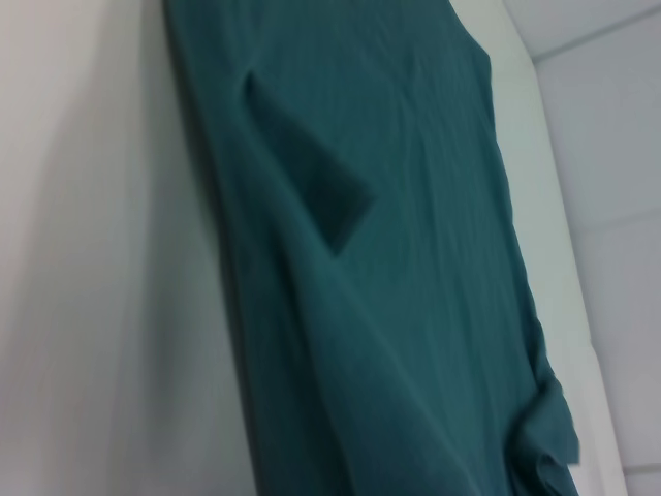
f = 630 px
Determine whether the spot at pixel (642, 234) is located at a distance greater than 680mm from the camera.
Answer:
Yep
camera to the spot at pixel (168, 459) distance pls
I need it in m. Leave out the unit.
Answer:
0.202
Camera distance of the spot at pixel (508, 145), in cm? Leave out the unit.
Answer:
81.6
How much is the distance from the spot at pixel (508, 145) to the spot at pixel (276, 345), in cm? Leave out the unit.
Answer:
64.2
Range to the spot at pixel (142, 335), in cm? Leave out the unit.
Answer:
20.7
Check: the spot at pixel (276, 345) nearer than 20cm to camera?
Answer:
Nope
